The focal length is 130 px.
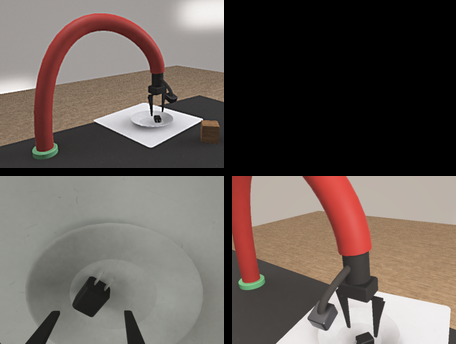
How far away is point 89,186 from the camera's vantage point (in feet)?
0.388

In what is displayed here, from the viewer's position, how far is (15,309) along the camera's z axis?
7.19 inches

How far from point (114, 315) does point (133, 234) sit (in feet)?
0.383

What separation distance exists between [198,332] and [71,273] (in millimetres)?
199

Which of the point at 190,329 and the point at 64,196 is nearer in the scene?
the point at 64,196

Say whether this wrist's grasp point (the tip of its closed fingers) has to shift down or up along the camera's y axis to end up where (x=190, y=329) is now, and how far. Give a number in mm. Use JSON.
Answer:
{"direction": "down", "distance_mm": 32}

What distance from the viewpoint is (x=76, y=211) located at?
127 millimetres

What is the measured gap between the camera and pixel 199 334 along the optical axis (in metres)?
0.190

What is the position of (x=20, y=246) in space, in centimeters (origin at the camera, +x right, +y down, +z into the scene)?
(-10.1, -1.6, 14.4)

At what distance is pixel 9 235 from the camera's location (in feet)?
0.457

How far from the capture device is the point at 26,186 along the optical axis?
0.393 ft

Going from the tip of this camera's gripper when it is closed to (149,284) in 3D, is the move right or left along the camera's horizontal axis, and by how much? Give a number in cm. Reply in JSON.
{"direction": "right", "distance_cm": 6.4}

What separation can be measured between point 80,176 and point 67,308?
0.497 ft

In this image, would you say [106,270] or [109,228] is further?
[106,270]

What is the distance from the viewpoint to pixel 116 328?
7.32 inches

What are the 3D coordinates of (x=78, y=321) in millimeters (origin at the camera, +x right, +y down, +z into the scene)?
(-45, 84, 179)

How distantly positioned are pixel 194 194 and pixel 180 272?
0.073 metres

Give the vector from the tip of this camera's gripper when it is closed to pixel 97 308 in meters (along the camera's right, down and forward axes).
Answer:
(0.003, 0.004, 0.018)

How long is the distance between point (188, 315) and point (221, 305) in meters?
0.057

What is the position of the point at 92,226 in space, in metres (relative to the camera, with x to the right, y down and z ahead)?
(-0.016, -0.028, 0.109)

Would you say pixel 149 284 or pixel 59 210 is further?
pixel 149 284

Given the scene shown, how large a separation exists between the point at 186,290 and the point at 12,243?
195 millimetres

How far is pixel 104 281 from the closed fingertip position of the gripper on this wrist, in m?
0.041

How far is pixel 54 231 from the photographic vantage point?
0.446 feet

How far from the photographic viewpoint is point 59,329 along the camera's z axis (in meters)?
0.172
